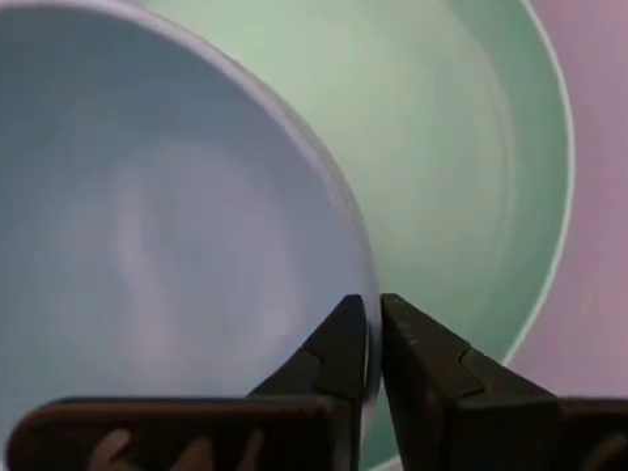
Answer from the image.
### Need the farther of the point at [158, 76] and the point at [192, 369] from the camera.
point at [192, 369]

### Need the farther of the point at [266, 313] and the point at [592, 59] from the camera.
point at [592, 59]

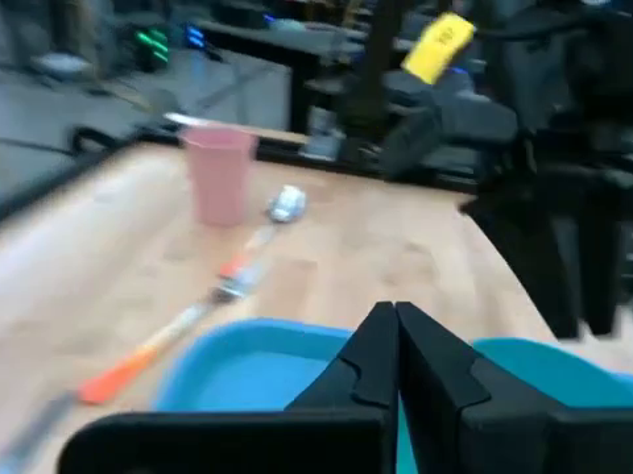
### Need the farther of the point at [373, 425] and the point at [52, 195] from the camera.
point at [52, 195]

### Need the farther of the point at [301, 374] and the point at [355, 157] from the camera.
point at [355, 157]

